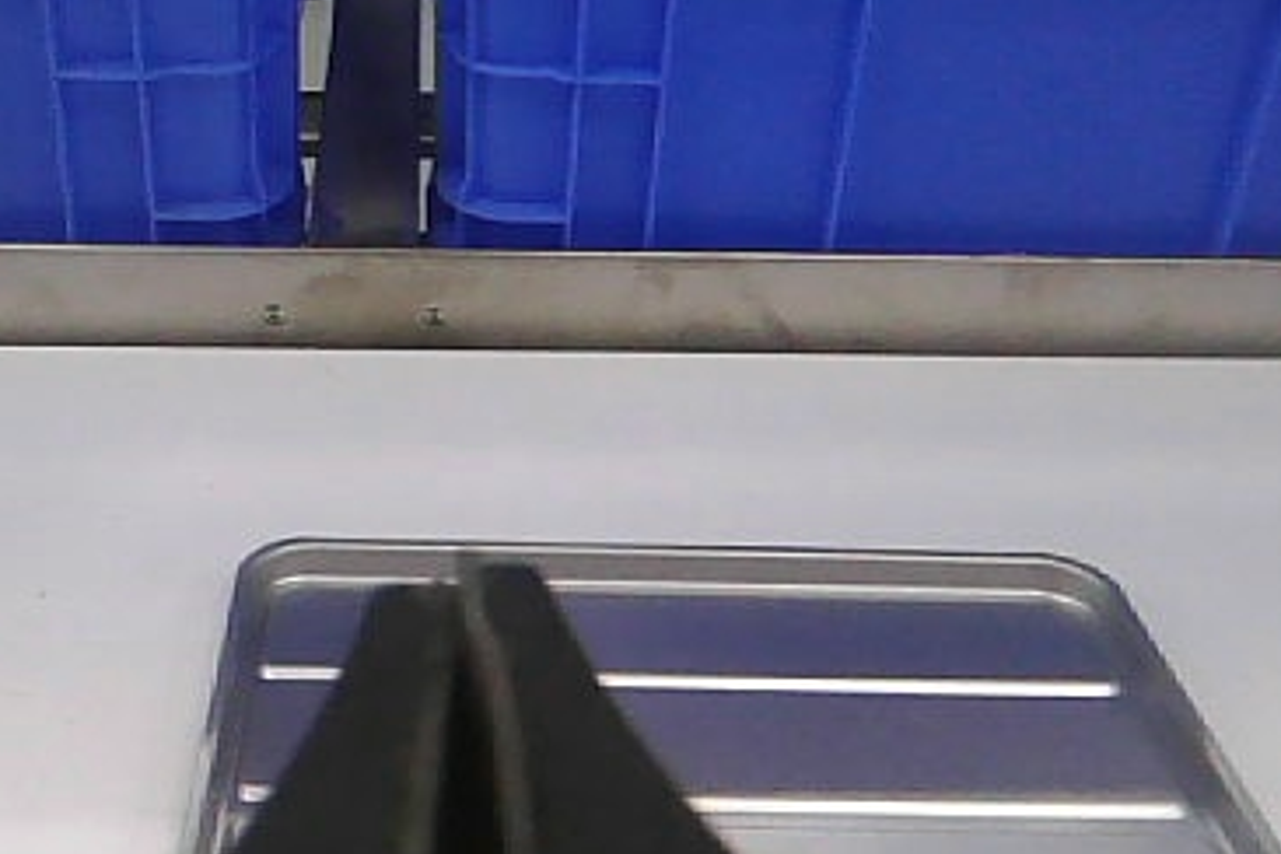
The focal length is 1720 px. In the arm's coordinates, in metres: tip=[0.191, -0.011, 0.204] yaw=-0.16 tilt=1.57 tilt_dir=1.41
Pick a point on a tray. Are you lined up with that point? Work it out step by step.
Tray: at (946, 747)
Where the gripper would land if it went straight down: below the picture
Error right in the picture ≈ 0.122 m
Error up in the picture ≈ 0.248 m
Picture right, in the arm's axes = (cos(yaw), sin(yaw)) = (cos(-0.16), sin(-0.16)) = (0.987, -0.159)
Picture up, in the arm's axes = (-sin(yaw), cos(yaw)) = (0.159, 0.987)
Move = error right × picture right + error up × picture up = 0.122 × (0.987, -0.159) + 0.248 × (0.159, 0.987) = (0.160, 0.225) m
New position = tip + move = (0.191, -0.011) + (0.160, 0.225) = (0.351, 0.214) m
Distance to move = √(0.160² + 0.225²) = 0.276 m
Lined up (within 0.02 m)? 0.276 ≥ 0.02, so no
